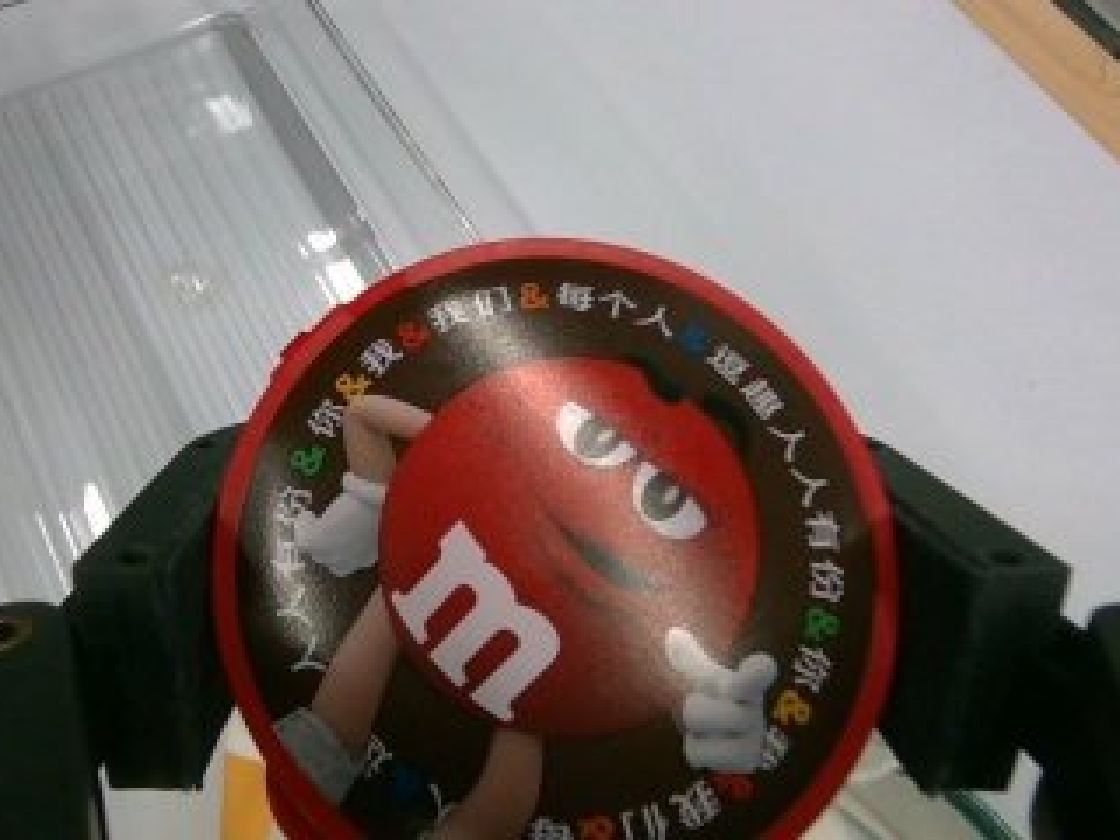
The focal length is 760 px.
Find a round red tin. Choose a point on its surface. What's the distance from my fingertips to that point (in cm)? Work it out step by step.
Where the fingertips would meet: at (524, 463), depth ≈ 11.2 cm
Round red tin: at (547, 540), depth ≈ 7.5 cm
Ahead = object depth − fingertip depth = 7.5 − 11.2 = -3.7 cm
Right of the fingertips ≈ -0.1 cm
Down from the fingertips ≈ 0.5 cm
Distance = √(ahead² + right² + down²) = √((-3.7)² + (-0.1)² + 0.5²) = 3.7 cm
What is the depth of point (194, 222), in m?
0.30
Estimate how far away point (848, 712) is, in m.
0.07
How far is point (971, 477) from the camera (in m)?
0.28
